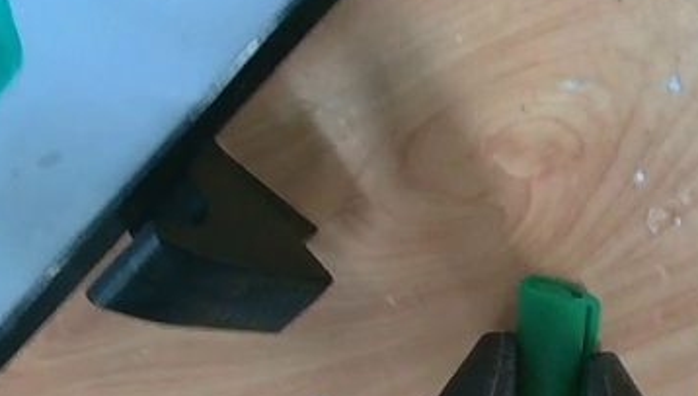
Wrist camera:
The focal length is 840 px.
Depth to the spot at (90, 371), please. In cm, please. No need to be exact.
It's about 16 cm away.

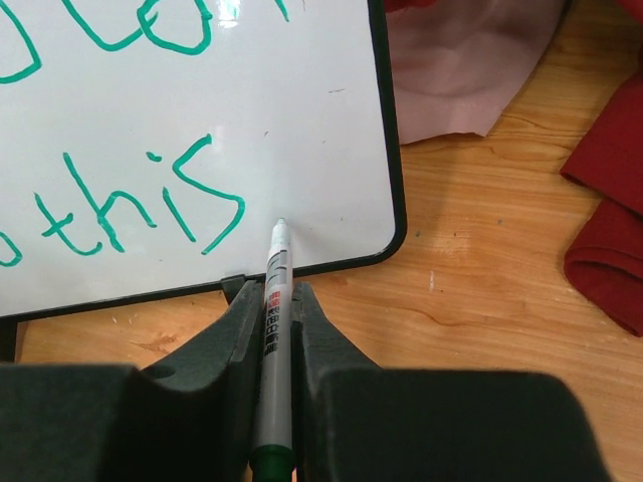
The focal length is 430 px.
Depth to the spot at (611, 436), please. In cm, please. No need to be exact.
It's about 20 cm away.

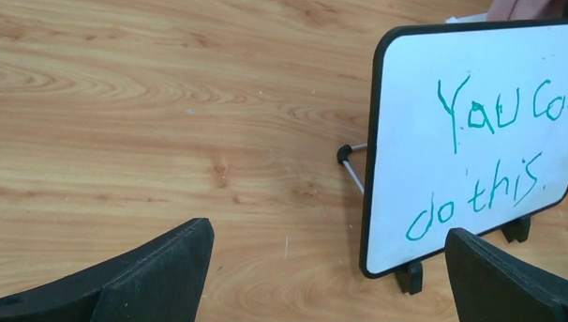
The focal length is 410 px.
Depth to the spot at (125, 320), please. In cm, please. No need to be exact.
It's about 9 cm away.

